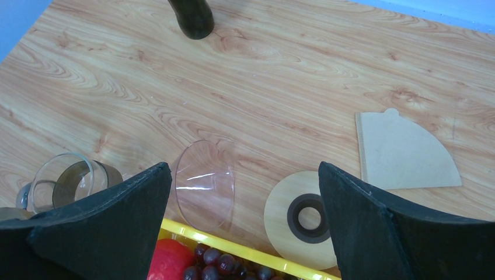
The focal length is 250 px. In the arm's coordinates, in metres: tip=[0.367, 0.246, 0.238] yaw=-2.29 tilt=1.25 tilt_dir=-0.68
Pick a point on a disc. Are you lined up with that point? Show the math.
Disc: pixel (297, 233)
Going straight down, the gripper lands at: (262, 207)
Error right in the picture ≈ 0.045 m
Error up in the picture ≈ -0.035 m
Picture right, in the arm's axes = (cos(yaw), sin(yaw)) = (cos(-2.29), sin(-2.29)) = (-0.659, -0.752)
Picture up, in the arm's axes = (-sin(yaw), cos(yaw)) = (0.752, -0.659)
Move = error right · picture right + error up · picture up = 0.045 · (-0.659, -0.752) + (-0.035) · (0.752, -0.659) = (-0.056, -0.011) m
New position = tip + move = (0.367, 0.246) + (-0.056, -0.011) = (0.311, 0.235) m
Length of the move = √((-0.056)² + (-0.011)²) = 0.057 m
Lined up (within 0.02 m)? 0.057 ≥ 0.02, so no
